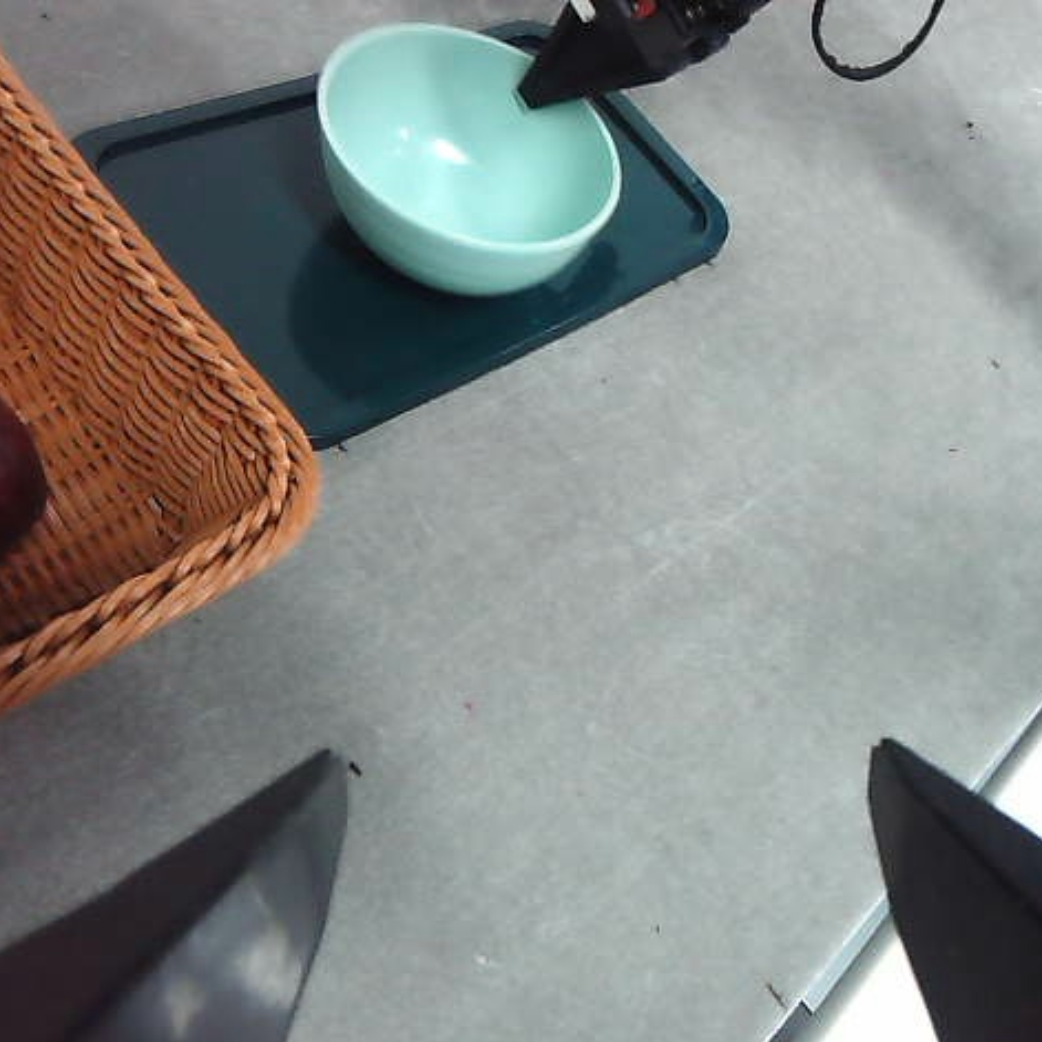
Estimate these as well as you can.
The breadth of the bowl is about 12 cm.
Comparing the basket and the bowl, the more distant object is the bowl.
